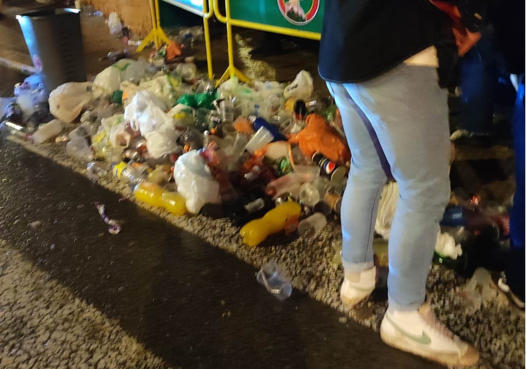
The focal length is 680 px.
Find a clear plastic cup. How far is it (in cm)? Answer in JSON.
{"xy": [275, 281], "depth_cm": 246.3}
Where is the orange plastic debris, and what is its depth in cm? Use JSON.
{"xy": [321, 140], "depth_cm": 288.1}
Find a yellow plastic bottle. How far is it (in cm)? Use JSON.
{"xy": [270, 223], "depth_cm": 267.2}
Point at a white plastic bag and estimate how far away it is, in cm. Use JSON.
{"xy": [195, 181], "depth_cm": 278.5}
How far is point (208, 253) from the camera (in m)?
2.614
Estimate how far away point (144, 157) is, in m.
3.137
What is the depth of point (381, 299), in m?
2.354
